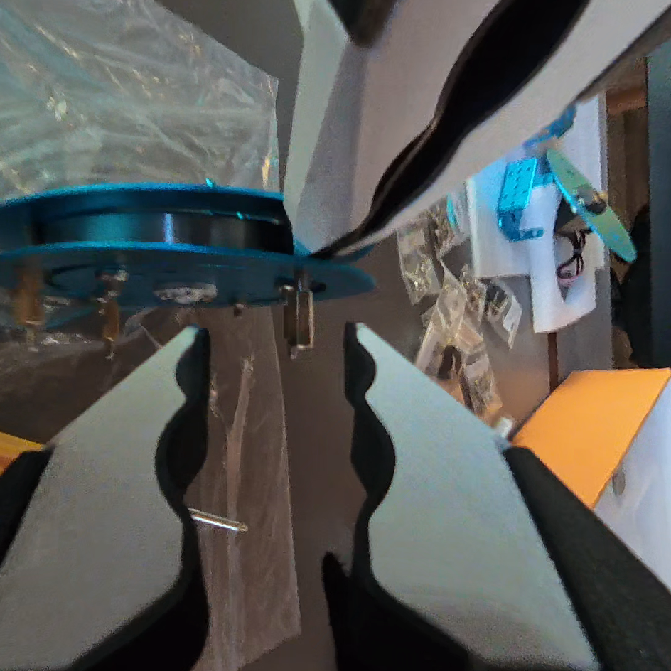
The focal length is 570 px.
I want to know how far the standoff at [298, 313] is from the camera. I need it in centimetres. Its depth is about 15.4 cm.
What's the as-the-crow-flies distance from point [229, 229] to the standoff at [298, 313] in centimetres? Close to 3.0 cm.
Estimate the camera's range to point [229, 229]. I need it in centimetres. It's roughly 13.6 cm from the lens.
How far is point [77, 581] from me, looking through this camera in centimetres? About 6.6 cm from the camera.
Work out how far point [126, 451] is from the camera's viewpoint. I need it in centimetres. Estimated at 8.8 cm.
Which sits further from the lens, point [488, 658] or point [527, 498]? The farther one is point [527, 498].
